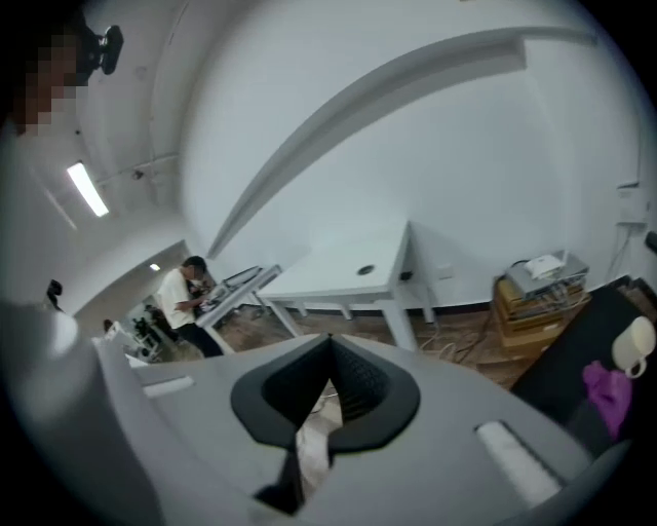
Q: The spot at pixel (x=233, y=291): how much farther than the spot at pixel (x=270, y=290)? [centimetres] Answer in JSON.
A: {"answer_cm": 59}
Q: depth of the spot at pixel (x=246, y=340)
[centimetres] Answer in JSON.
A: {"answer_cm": 187}
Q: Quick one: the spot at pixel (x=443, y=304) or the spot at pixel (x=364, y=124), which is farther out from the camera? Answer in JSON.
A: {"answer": "spot at pixel (x=443, y=304)"}
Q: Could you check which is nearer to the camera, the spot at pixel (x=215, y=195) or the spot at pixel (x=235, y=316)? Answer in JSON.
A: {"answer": "spot at pixel (x=215, y=195)"}
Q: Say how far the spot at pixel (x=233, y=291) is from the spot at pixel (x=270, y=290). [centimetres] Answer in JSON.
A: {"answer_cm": 90}
